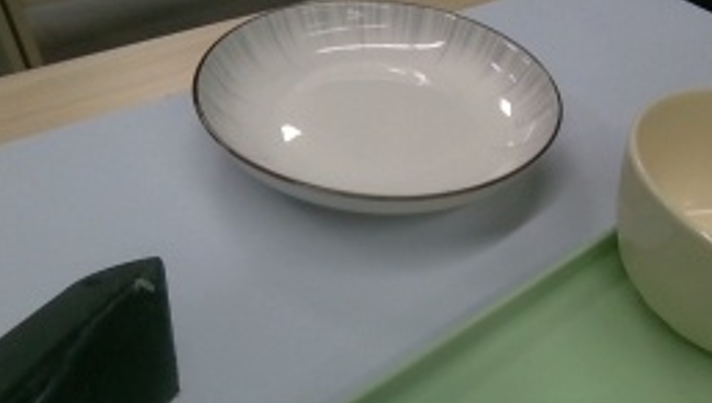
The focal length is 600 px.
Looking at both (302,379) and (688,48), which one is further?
(688,48)

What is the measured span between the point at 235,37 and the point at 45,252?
14.9 cm

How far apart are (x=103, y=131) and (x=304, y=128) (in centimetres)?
10.1

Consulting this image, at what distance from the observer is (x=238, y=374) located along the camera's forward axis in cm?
21.3

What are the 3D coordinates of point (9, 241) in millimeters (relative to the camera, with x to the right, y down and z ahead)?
(-143, 17, 256)

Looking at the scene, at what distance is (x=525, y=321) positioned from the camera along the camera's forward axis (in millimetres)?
228

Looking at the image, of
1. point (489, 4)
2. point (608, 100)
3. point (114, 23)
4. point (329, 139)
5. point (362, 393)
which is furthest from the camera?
point (114, 23)

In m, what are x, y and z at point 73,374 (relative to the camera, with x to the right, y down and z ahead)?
(-0.031, 0.019, 0.067)

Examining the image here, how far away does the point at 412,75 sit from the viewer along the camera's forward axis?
35.6cm

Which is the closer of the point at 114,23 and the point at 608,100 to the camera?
the point at 608,100

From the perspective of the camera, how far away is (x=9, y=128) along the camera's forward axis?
351 mm

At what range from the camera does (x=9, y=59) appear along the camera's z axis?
55.08 inches

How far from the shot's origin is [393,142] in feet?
1.023

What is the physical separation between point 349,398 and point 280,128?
0.539 feet

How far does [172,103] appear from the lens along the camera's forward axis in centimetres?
33.3

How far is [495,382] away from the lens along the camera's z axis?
208 millimetres

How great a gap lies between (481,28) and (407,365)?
22.7 cm

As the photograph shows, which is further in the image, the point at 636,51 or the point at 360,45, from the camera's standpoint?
the point at 636,51

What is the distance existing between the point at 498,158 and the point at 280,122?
11.4 cm

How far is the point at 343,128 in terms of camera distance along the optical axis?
12.56 inches

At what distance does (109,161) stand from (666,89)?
324mm

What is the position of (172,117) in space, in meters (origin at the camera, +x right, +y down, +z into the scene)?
(-0.095, -0.044, 0.324)

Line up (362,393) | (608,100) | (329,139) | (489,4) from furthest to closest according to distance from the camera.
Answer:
(489,4)
(608,100)
(329,139)
(362,393)
